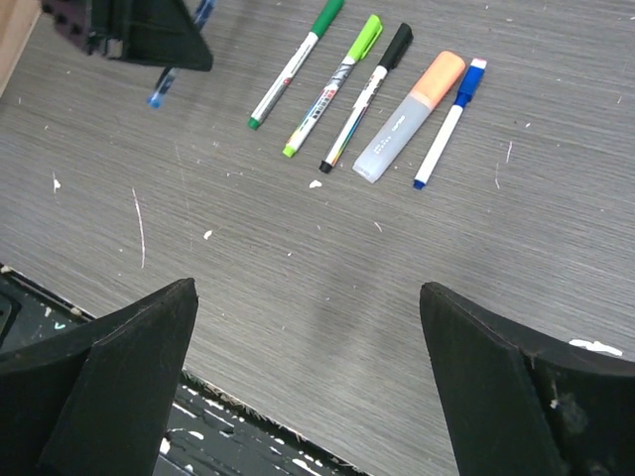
- the surface at (253, 448) vs the surface at (616, 311) nearer: The surface at (616, 311)
- estimated 3D distance, the surface at (401, 411) to the surface at (616, 311): 163 mm
- the surface at (484, 117) camera range: 303 mm
- the surface at (408, 326) distance from viewpoint: 294 mm
- the surface at (111, 362) camera distance: 88 mm
- lens-to-surface at (401, 411) distance: 287 mm
- sensor-to-surface at (419, 106) distance: 301 mm
